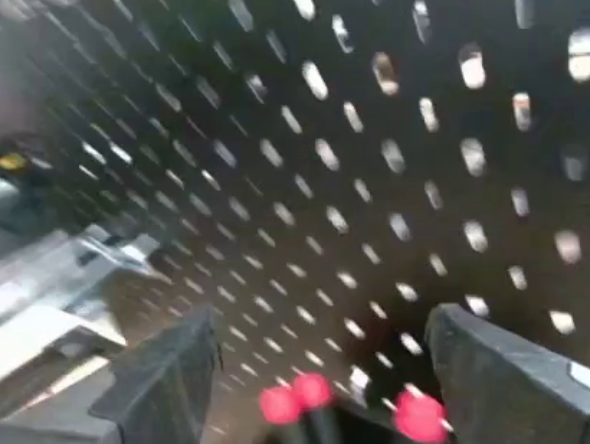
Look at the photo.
In the gripper's forward direction, the gap from the tips to the board at (419, 154) measures 5.5 cm.
The horizontal and vertical correction to target the board at (419, 154) is 3.3 cm to the right and 2.9 cm up.
